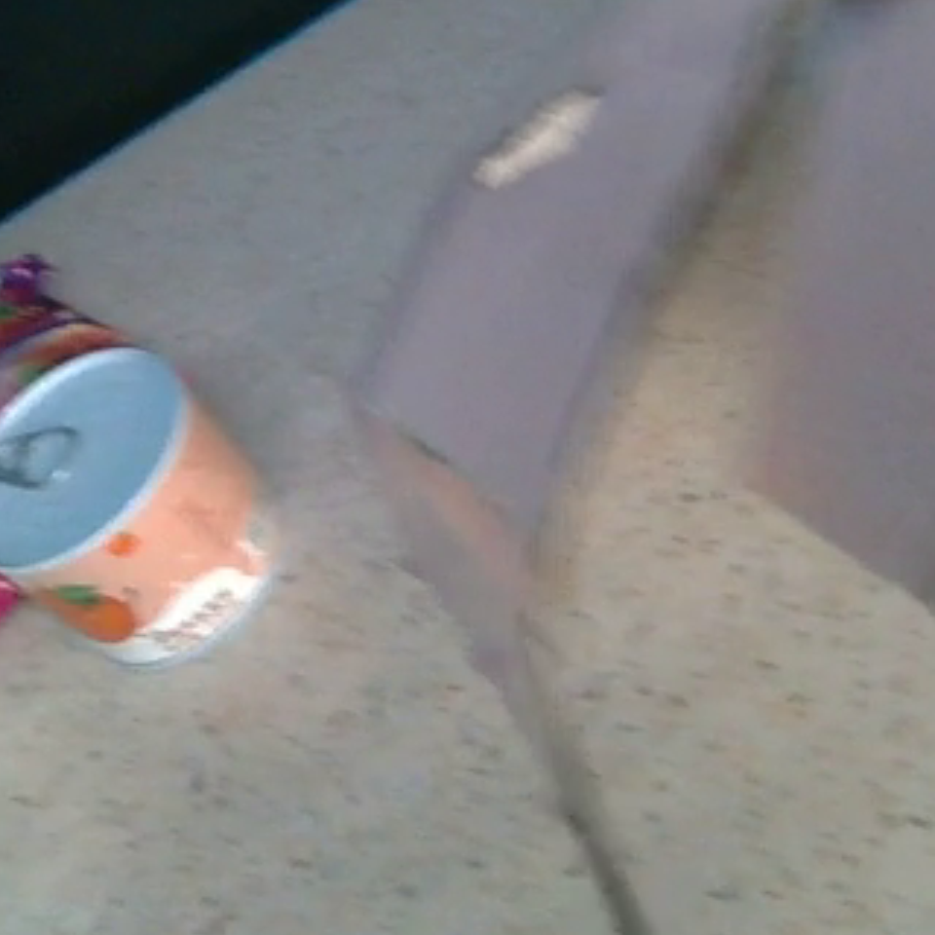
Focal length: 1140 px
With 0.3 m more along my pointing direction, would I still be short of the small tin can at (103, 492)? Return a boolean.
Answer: False
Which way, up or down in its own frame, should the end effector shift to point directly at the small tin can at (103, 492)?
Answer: Down
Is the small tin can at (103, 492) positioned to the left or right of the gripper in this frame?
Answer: Left
